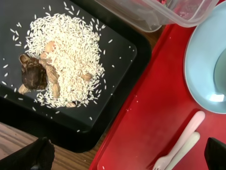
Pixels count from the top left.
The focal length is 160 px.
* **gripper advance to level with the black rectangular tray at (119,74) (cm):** 16
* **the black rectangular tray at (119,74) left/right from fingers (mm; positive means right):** -16
